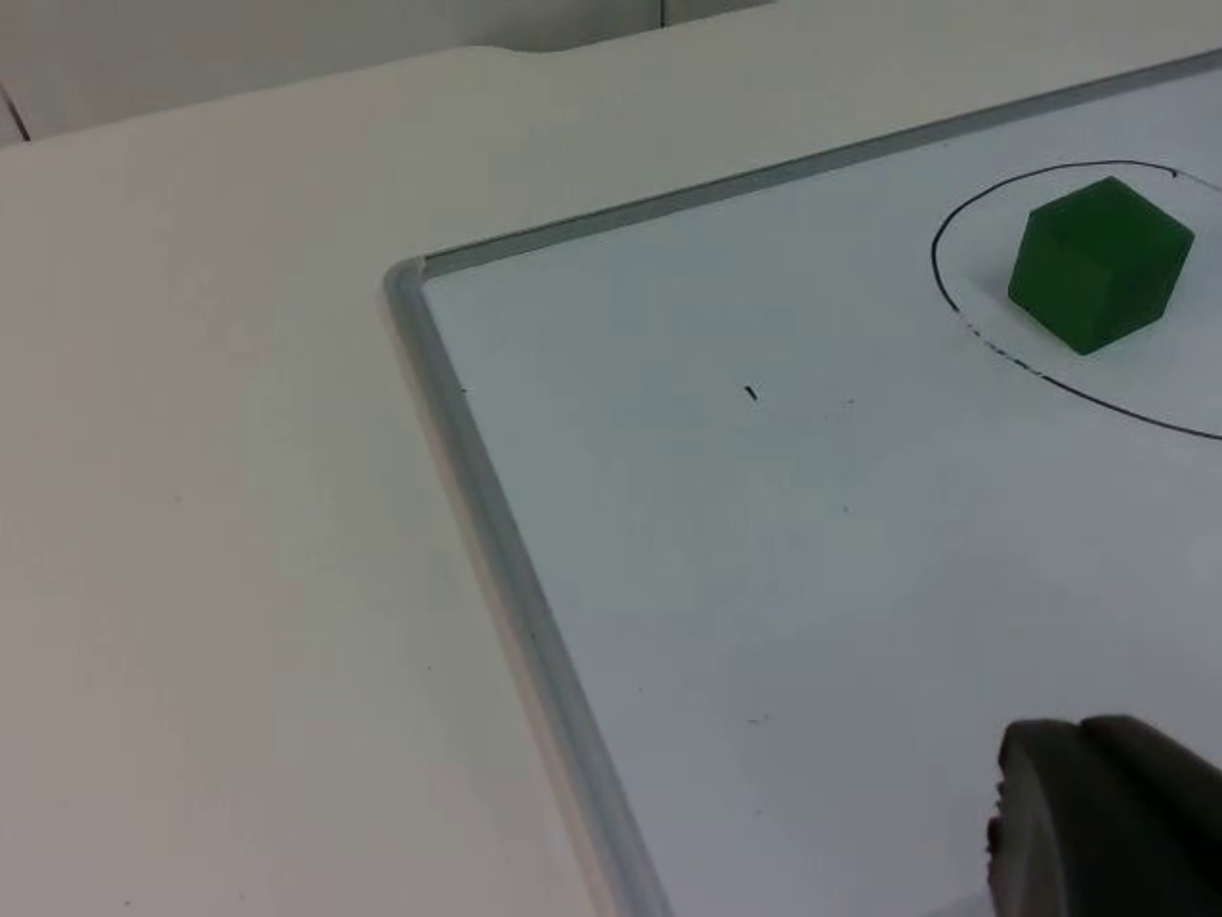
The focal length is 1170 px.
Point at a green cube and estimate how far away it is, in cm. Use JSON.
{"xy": [1100, 256], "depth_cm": 49.9}
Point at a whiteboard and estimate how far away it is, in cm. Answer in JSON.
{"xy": [837, 526], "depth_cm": 47.5}
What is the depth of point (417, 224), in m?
0.62
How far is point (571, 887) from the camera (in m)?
0.38
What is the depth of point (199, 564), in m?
0.47
